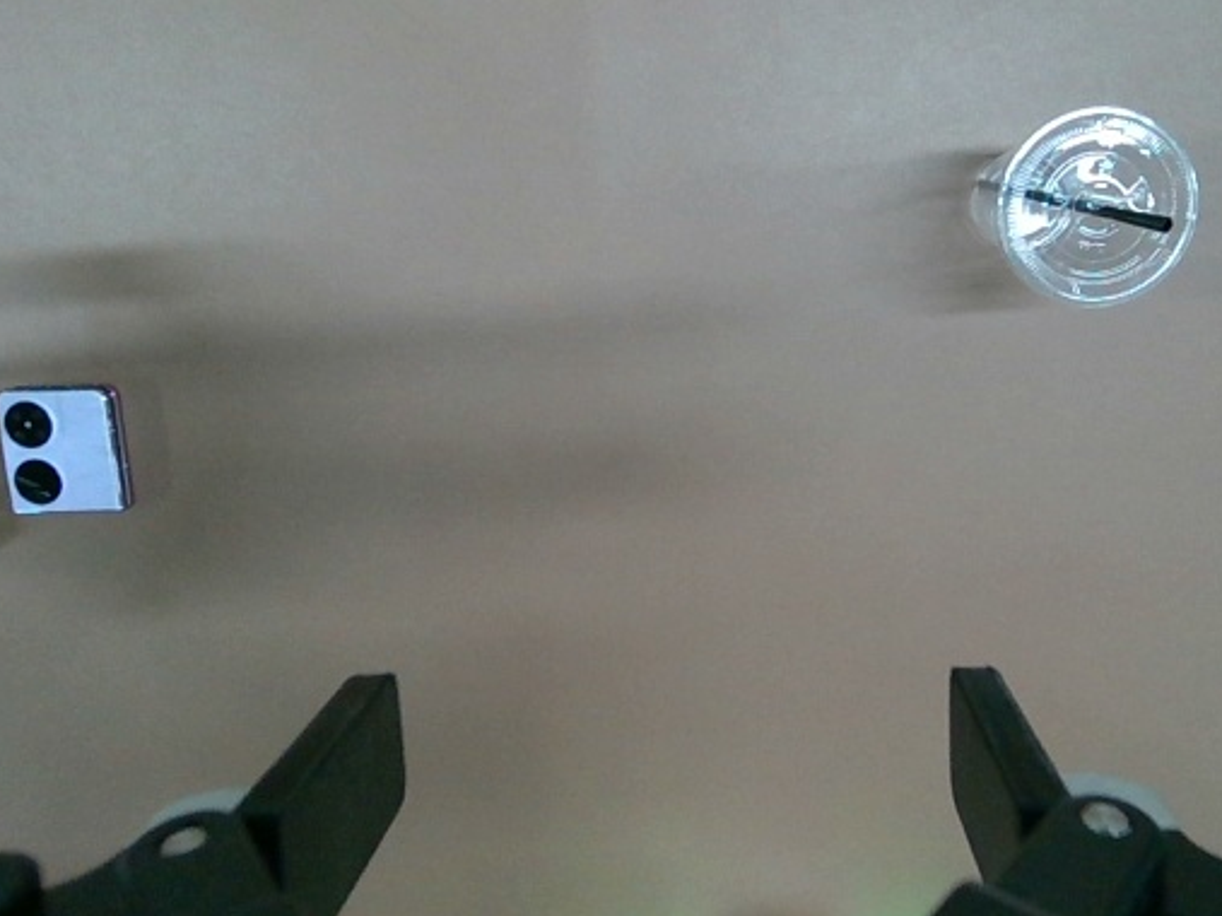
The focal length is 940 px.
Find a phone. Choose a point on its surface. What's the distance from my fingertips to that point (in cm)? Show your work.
Where the fingertips would meet: at (677, 685), depth: about 16.4 cm
Phone: at (59, 449), depth: about 61.5 cm
Forward = object depth - fingertip depth = 61.5 - 16.4 = 45.1 cm
Right of the fingertips: about -44.2 cm
Down from the fingertips: about 0.9 cm
Total distance = sqrt(forward^2 + right^2 + down^2) = sqrt(45.1^2 + (-44.2)^2 + 0.9^2) = 63.2 cm
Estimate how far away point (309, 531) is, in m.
0.641
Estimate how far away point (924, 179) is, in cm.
58.9
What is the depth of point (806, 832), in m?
0.674
